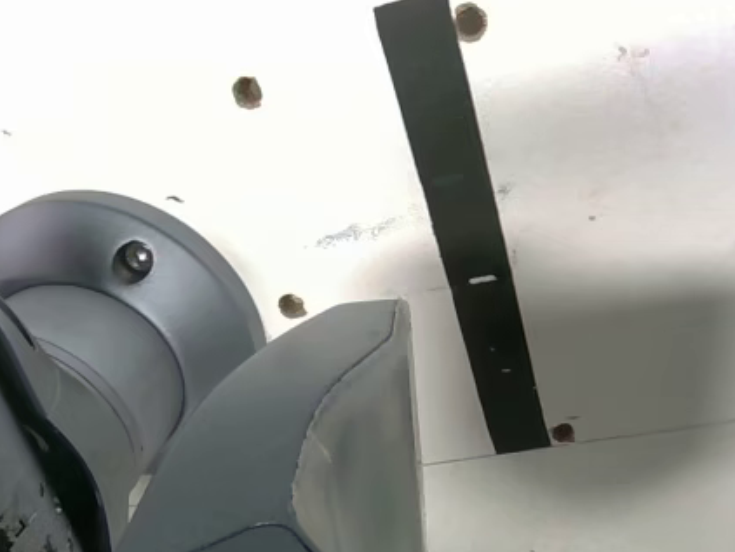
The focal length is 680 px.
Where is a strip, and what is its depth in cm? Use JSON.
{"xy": [413, 25], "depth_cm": 17.8}
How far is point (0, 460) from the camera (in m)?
0.144
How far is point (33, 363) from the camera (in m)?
0.155
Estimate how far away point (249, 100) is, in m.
0.192
